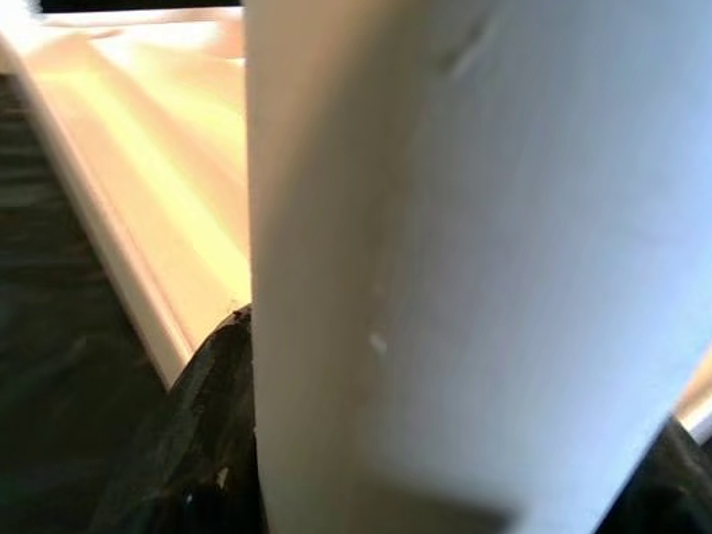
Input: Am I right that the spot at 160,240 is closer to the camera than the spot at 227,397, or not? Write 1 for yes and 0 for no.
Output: 0
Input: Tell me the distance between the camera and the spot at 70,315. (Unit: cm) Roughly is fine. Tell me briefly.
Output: 18 centimetres.
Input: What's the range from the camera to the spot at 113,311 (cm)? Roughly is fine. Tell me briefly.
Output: It's about 18 centimetres away.
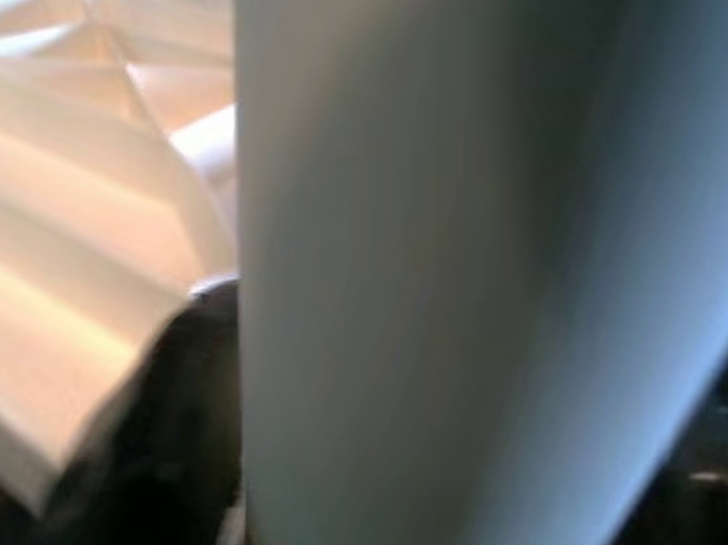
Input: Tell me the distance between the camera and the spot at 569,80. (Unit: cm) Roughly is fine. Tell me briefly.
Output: 4 centimetres.
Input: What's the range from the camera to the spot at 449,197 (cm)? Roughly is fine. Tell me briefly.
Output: It's about 5 centimetres away.
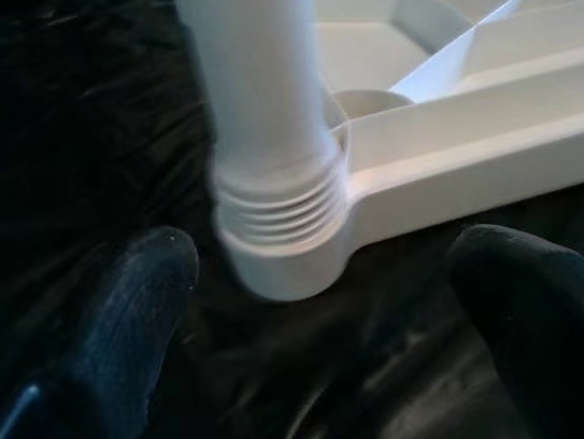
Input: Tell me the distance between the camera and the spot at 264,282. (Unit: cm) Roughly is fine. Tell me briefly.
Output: 17 centimetres.
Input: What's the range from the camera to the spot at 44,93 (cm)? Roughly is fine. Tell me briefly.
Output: It's about 32 centimetres away.
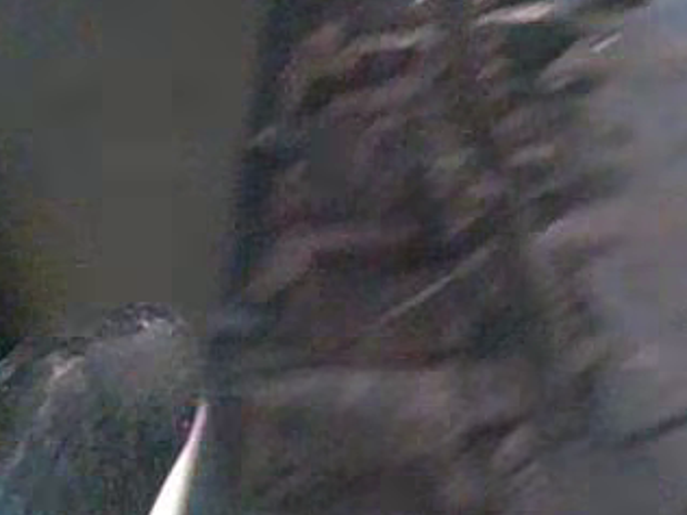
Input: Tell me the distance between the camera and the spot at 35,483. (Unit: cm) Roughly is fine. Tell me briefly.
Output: 7 centimetres.
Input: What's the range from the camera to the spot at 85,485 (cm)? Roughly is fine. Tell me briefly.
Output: It's about 8 centimetres away.
